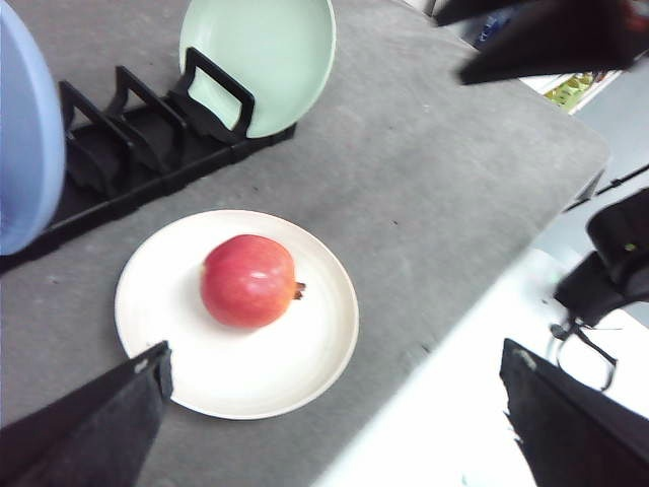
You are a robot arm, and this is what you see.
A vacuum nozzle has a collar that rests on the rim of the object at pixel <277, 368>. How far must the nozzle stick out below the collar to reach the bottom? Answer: 2.0 cm
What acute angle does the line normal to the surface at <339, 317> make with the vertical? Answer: 30 degrees
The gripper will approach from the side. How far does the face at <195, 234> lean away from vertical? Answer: 58 degrees
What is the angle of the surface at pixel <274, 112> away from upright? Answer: 47 degrees
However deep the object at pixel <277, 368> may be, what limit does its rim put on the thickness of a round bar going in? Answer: 19.2 cm
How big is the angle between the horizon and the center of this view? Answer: 48 degrees
